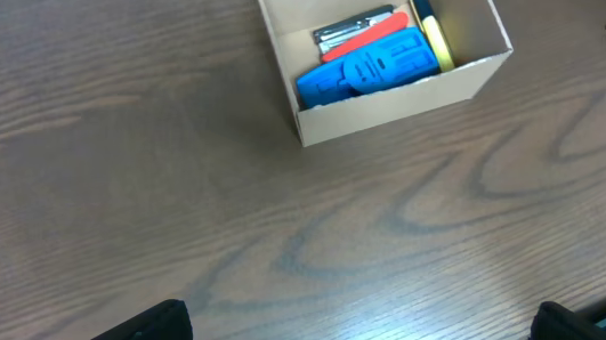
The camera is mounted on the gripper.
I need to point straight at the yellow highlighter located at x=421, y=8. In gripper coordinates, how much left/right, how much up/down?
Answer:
right 2.7 inches / up 2.9 inches
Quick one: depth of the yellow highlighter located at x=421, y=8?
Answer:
about 15.7 inches
